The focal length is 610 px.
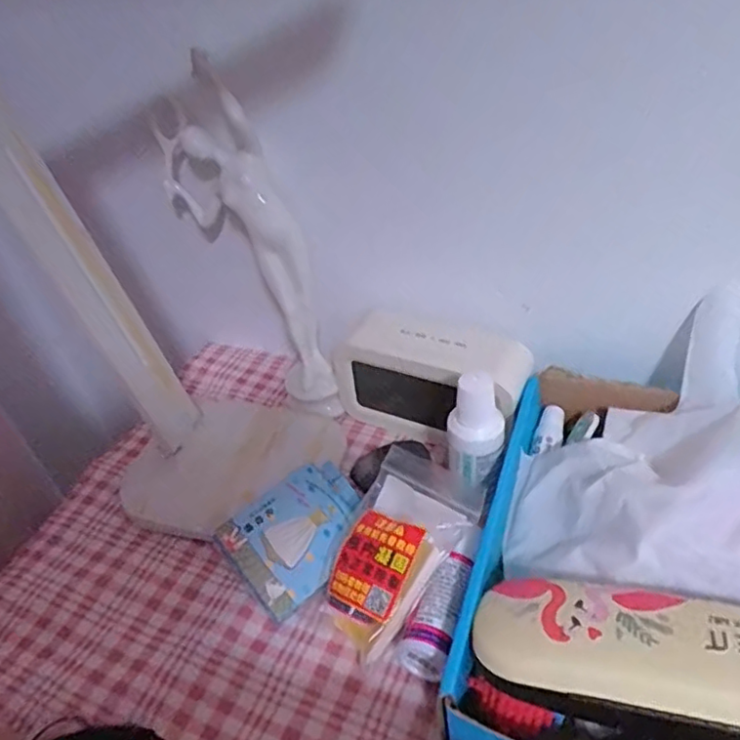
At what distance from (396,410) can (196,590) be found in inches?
7.16

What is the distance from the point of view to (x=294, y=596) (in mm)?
338

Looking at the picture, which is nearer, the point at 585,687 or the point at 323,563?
the point at 585,687

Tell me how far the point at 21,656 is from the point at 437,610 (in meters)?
0.248

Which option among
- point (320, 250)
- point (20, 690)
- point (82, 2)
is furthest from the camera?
point (320, 250)

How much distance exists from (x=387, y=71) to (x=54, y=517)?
380 millimetres

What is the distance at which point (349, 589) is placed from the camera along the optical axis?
1.044 ft

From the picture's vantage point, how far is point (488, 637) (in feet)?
0.881

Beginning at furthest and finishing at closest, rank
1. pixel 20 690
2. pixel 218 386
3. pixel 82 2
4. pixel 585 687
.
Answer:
pixel 218 386 → pixel 20 690 → pixel 82 2 → pixel 585 687

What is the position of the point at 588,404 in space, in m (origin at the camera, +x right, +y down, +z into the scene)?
(0.142, 0.023, 0.395)

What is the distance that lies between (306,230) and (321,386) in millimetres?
115

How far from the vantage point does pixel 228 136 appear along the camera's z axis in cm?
38.4

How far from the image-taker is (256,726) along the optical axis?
1.022 feet

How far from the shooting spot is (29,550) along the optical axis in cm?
41.3

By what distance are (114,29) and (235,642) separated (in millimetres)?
370

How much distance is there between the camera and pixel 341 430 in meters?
0.458

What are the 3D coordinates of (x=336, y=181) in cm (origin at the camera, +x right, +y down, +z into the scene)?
(-2.3, -13.1, 42.0)

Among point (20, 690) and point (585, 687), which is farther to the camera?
point (20, 690)

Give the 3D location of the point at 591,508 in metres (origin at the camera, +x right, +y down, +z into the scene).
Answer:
(0.117, 0.073, 0.322)

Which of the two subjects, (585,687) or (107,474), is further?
(107,474)

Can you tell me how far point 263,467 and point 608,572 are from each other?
0.738ft

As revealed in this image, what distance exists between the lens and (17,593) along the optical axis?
388 millimetres

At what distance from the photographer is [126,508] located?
1.375ft
